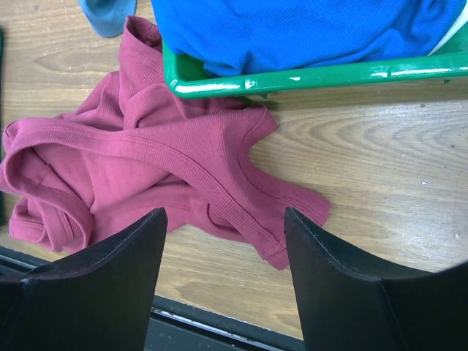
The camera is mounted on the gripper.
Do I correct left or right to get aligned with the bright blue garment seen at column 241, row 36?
Right, that's it.
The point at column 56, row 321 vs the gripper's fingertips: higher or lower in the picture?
The point at column 56, row 321 is lower in the picture.
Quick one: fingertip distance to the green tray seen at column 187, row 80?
The gap is 0.112 m.
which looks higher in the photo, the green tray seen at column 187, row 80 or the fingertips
In the photo, the green tray seen at column 187, row 80 appears higher than the fingertips.
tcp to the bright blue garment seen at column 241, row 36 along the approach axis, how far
0.110 m or so.
